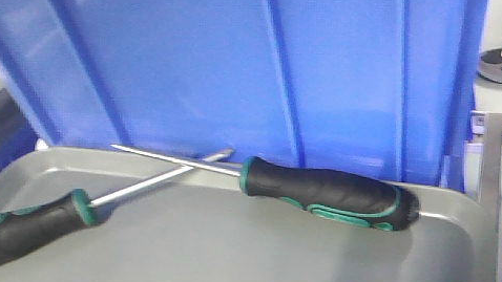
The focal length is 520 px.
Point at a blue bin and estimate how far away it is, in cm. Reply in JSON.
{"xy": [292, 63], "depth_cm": 28.3}
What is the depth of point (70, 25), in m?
0.314
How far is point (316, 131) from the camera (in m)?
0.315
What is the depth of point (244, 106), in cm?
31.8
